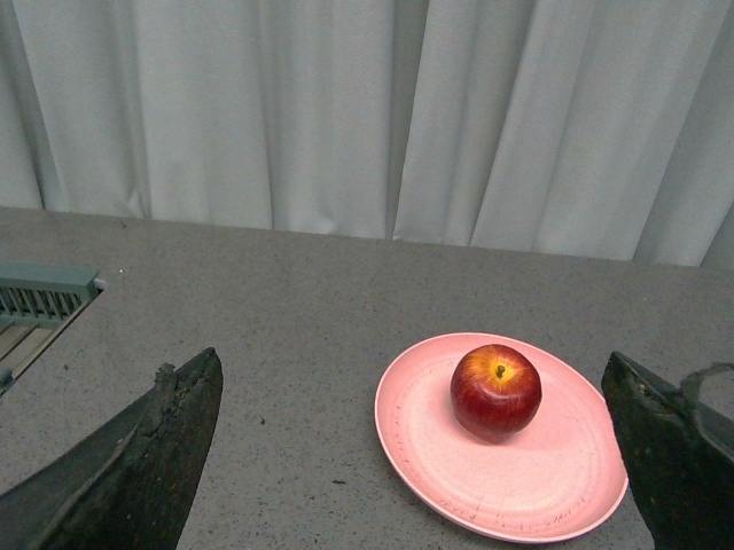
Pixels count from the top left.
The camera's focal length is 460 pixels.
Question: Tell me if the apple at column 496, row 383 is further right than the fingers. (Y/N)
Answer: Y.

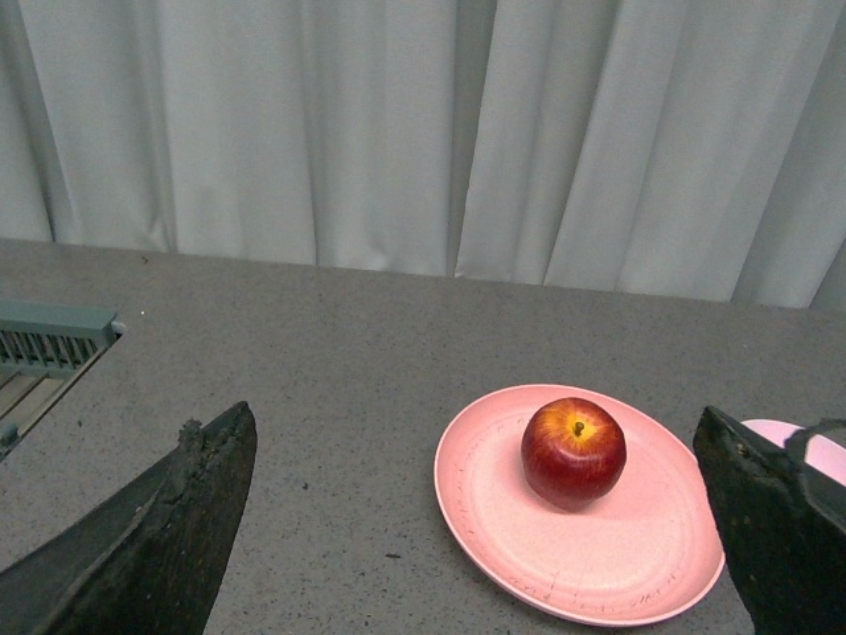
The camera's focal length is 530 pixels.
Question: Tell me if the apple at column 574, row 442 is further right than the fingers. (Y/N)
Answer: Y.

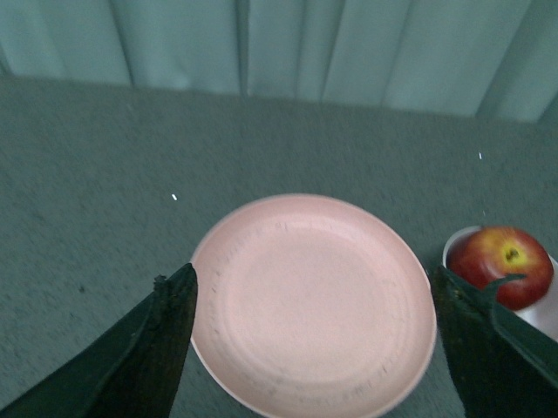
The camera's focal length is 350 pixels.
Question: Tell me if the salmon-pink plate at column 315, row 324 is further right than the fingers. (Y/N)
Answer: Y.

